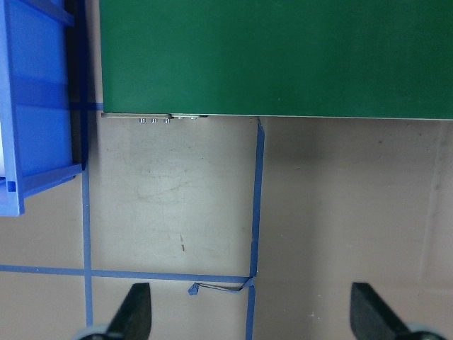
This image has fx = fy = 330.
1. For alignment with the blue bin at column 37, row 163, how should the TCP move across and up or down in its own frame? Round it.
left 0.23 m, up 0.04 m
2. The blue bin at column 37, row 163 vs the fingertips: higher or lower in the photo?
higher
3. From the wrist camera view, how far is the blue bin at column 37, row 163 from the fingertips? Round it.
0.31 m
